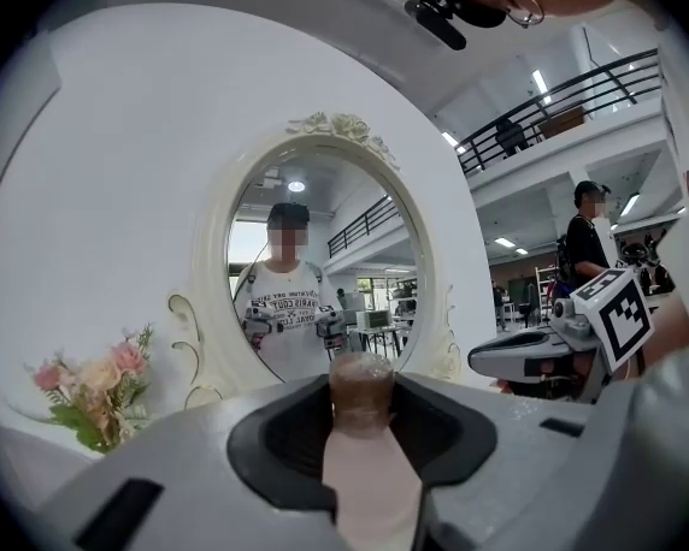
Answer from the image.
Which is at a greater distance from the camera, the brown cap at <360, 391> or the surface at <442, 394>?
the brown cap at <360, 391>
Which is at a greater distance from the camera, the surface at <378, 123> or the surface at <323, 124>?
the surface at <378, 123>
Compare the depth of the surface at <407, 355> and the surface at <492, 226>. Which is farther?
the surface at <492, 226>
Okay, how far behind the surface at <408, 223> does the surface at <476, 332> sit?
7.7 cm
